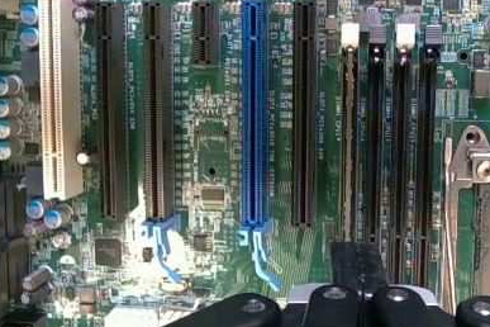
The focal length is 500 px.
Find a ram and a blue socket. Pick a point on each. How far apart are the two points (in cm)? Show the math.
Ram: at (350, 166), depth ≈ 20.1 cm
Blue socket: at (250, 118), depth ≈ 19.9 cm
Difference across the image ≈ 4.4 cm
Depth difference = 20.1 - 19.9 = 0.2 cm
Total distance = √(difference across the image² + depth difference²) = √(4.4² + 0.2²) = 4.4 cm
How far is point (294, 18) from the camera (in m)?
0.196
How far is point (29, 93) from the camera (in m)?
0.211
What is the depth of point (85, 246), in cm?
21.7
